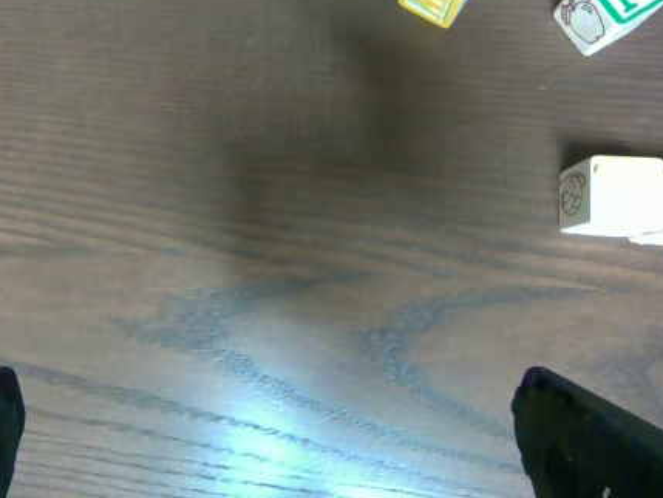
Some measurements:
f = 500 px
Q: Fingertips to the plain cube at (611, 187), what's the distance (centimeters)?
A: About 19.1 cm from the plain cube at (611, 187).
